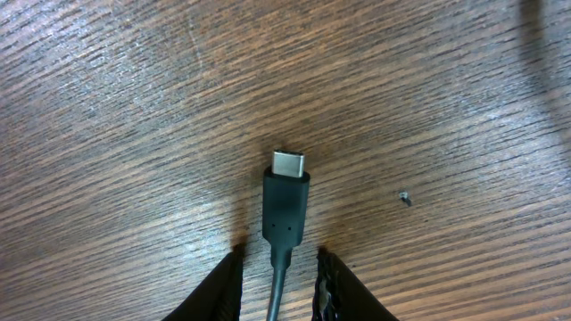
The spot at pixel [36, 69] appears at a camera distance of 6.8cm.
Measured in 3D, the distance from the spot at pixel [211, 49] to the spot at pixel [21, 258] is 9.7cm.
The depth at the spot at pixel [473, 197] is 8.5cm.
The difference in camera distance, the spot at pixel [21, 258] minus the spot at pixel [111, 87], is 2.6cm.
In this image, the depth of the spot at pixel [361, 120] is roughly 7.4cm.
From the viewpoint of this photo, the spot at pixel [505, 218] is 8.9cm away.
The depth at the spot at pixel [211, 49] is 6.6cm.
